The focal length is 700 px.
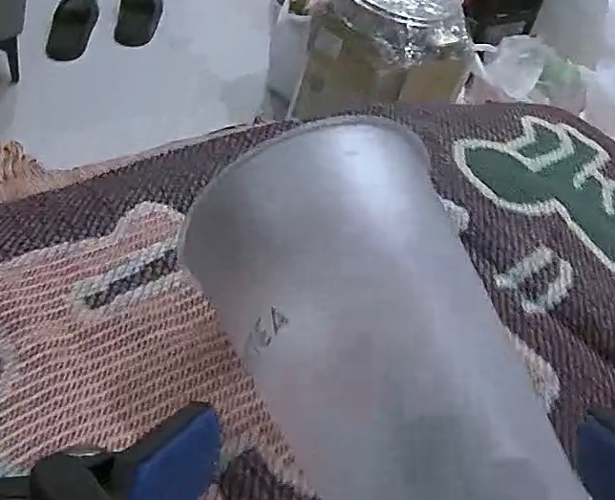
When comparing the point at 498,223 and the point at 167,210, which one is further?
the point at 498,223

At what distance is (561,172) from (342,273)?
208 mm

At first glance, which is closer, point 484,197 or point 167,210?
point 167,210

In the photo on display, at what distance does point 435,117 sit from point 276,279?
0.679ft

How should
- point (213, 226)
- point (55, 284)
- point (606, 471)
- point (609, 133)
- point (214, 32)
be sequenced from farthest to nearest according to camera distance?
point (214, 32)
point (609, 133)
point (55, 284)
point (213, 226)
point (606, 471)

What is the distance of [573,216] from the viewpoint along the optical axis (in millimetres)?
321

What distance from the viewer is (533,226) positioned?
0.309 meters

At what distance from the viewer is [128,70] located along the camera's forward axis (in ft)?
5.275

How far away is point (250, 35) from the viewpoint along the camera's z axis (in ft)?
5.879

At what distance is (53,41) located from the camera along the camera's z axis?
5.282 feet

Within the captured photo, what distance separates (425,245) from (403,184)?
0.019 m

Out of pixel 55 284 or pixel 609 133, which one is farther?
pixel 609 133

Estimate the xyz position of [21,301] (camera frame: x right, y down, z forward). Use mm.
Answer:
(-98, 18, 230)

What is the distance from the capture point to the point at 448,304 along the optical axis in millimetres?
180

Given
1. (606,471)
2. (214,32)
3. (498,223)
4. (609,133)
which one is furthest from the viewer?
(214,32)

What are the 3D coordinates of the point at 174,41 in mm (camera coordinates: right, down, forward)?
(-343, -520, 1727)

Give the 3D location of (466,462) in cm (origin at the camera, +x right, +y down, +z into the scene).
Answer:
(3.7, 5.1, 16.3)

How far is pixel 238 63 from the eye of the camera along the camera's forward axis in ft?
5.582

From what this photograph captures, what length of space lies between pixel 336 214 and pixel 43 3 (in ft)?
6.065

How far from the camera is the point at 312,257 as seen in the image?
186mm

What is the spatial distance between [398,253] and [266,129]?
176mm

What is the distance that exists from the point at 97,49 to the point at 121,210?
1.520 meters

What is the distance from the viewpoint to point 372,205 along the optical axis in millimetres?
190
